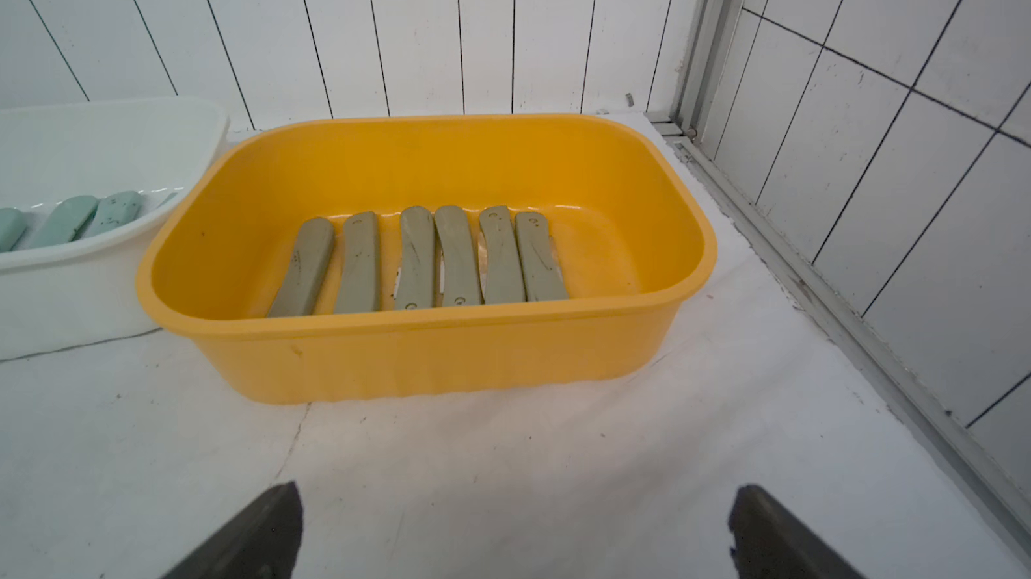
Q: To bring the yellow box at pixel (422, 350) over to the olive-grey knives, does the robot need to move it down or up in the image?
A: up
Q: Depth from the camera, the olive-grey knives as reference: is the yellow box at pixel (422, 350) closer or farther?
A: closer
